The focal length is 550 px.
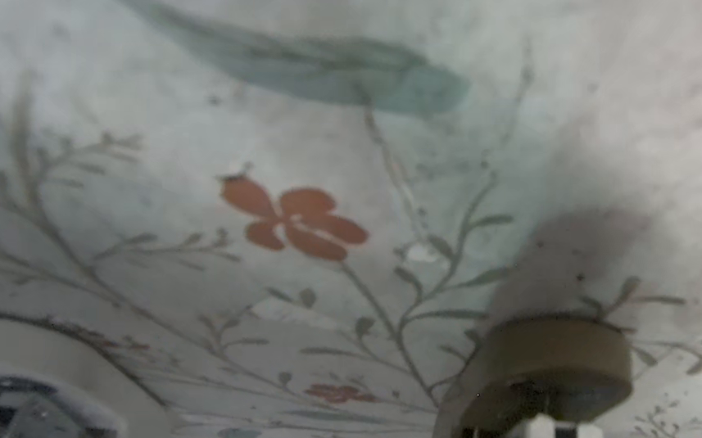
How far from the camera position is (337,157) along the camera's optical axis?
6.5 centimetres

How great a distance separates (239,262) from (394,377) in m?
0.051

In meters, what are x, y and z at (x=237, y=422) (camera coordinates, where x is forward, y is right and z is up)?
(0.181, -0.030, -0.055)

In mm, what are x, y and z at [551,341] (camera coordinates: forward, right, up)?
(85, 32, -19)

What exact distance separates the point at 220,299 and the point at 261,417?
80mm

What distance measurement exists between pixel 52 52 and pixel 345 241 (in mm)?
37

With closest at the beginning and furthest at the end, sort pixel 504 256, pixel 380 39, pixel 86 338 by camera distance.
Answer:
pixel 380 39
pixel 504 256
pixel 86 338

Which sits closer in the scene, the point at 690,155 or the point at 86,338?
the point at 690,155

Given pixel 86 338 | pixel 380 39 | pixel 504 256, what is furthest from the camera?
pixel 86 338

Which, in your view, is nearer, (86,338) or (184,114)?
(184,114)

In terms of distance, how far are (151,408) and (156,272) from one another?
0.075 meters

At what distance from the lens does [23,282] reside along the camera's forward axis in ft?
0.361

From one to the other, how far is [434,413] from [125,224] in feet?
0.304

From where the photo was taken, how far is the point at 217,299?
0.338ft

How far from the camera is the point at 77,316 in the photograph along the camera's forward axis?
0.120 m

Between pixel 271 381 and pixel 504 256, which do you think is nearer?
pixel 504 256

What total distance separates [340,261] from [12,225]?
0.044 m

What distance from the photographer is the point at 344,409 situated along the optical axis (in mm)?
154

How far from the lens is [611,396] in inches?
3.48

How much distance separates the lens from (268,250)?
0.281 ft

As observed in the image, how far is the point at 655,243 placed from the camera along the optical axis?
2.57 inches

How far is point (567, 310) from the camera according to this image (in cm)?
8.6

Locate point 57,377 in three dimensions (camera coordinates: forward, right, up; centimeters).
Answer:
(12.6, -5.2, -2.7)
